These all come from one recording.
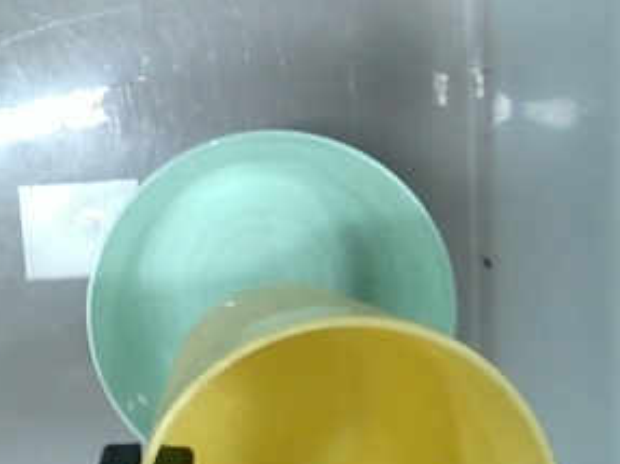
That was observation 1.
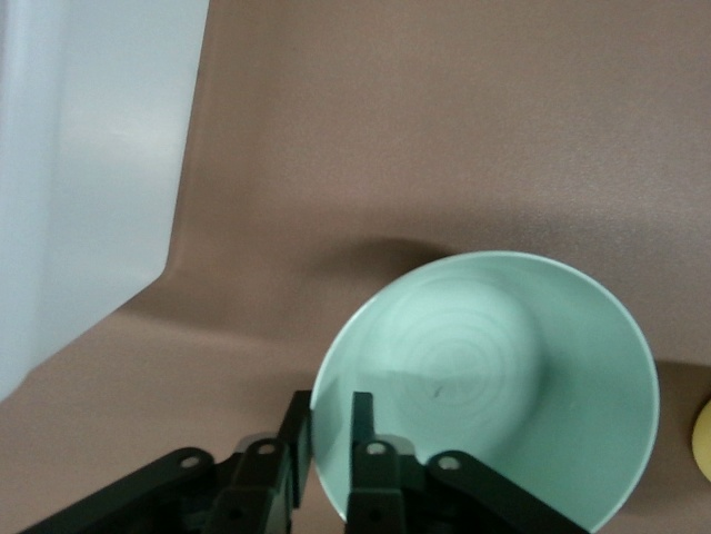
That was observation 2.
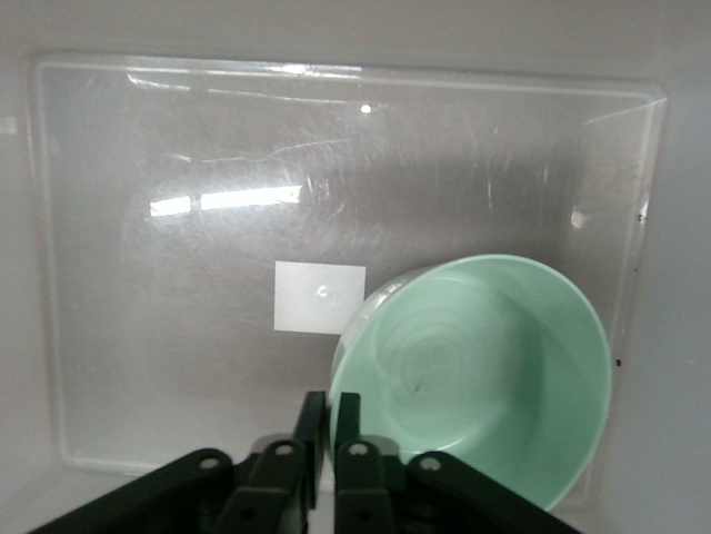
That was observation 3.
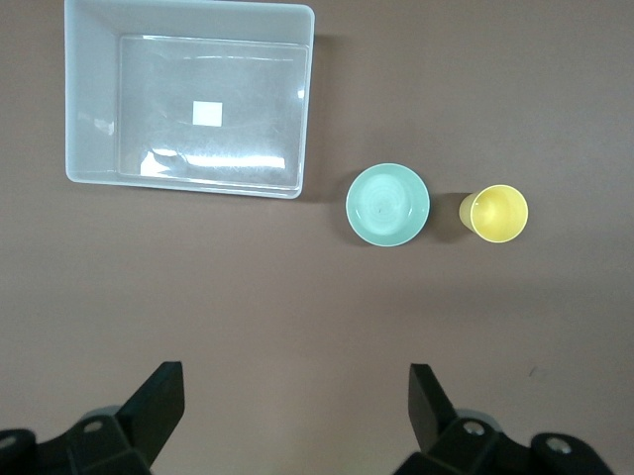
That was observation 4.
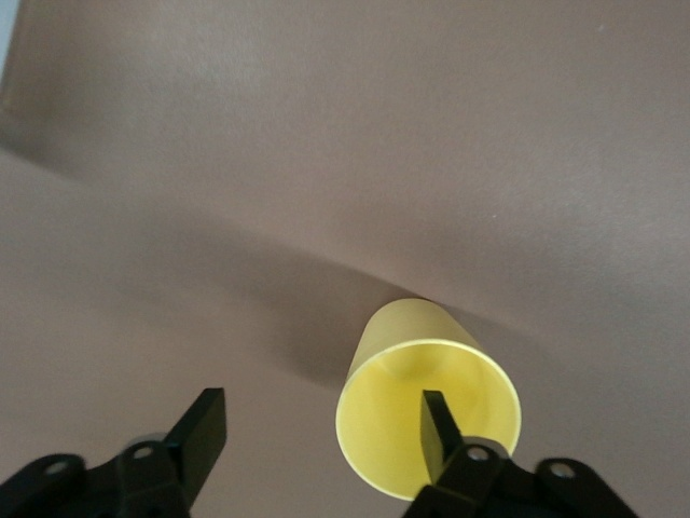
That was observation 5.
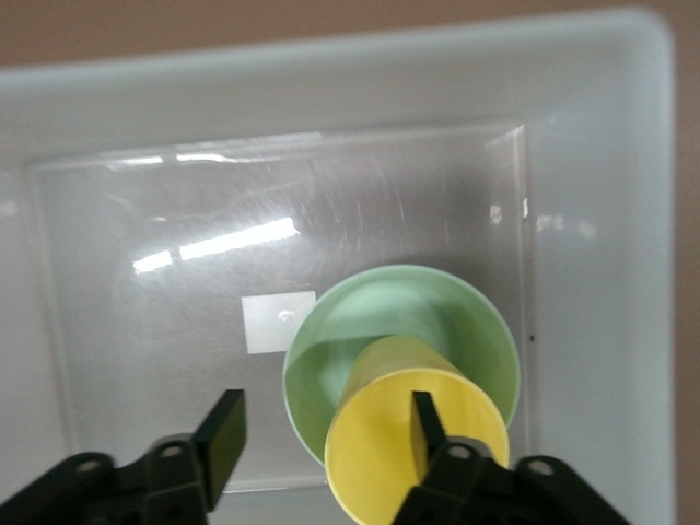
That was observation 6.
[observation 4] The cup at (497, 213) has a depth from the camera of 568 millimetres.
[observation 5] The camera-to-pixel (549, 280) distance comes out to 232 millimetres.
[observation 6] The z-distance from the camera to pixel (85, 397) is 260 millimetres.
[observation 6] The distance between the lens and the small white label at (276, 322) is 256 millimetres.
